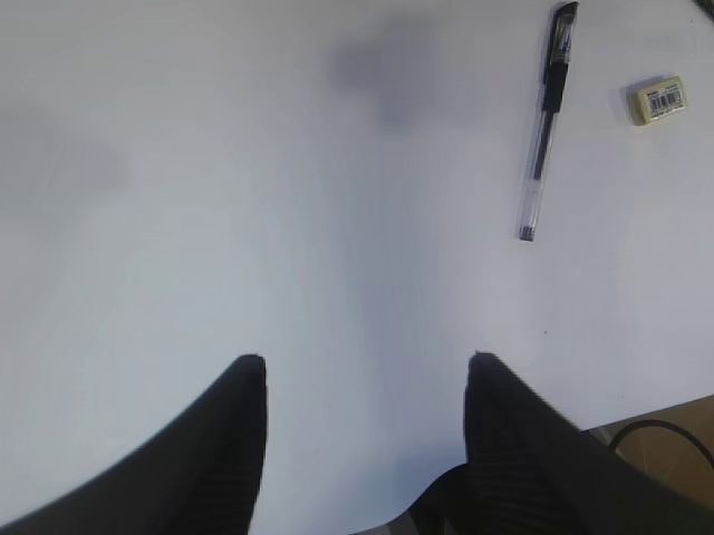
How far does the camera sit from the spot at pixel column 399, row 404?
35.3 centimeters
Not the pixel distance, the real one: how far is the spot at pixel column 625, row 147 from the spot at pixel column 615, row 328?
12.1 centimeters
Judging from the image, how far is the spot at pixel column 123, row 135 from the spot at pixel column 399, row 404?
23.3 centimeters
